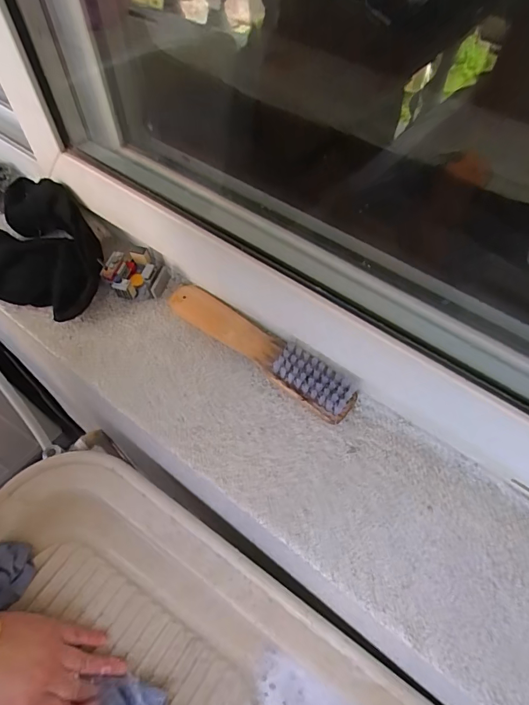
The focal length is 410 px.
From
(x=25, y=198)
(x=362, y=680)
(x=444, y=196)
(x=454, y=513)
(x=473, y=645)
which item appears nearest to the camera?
(x=473, y=645)

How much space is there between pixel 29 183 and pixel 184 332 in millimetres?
257

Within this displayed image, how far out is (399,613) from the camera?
29.3 centimetres

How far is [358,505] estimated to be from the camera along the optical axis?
1.072 ft

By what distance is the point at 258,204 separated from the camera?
345 millimetres

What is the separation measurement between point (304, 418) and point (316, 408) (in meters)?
0.017

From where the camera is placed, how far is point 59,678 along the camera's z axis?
1.285 feet

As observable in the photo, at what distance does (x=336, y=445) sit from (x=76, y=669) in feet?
1.129

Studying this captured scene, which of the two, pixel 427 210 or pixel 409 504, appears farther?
pixel 427 210

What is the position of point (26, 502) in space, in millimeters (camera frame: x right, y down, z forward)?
(-262, 165, 454)

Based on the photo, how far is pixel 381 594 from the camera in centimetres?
29.8

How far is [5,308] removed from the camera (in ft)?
1.387

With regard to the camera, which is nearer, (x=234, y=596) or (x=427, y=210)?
(x=234, y=596)

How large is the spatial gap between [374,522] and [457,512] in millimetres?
67

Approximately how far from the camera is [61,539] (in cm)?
46.7

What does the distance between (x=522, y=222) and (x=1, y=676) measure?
4.490ft

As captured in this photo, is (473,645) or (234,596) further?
(234,596)

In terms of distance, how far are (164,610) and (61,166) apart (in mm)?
487

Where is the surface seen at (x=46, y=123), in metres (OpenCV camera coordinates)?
(-0.191, -0.201, 0.362)

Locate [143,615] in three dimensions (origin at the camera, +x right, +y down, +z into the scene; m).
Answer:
(-0.135, 0.294, 0.461)

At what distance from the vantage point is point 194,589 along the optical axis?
0.479m

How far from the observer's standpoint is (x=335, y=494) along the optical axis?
0.335 meters

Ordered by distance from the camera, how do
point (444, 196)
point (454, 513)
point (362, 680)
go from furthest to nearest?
point (444, 196) > point (362, 680) > point (454, 513)
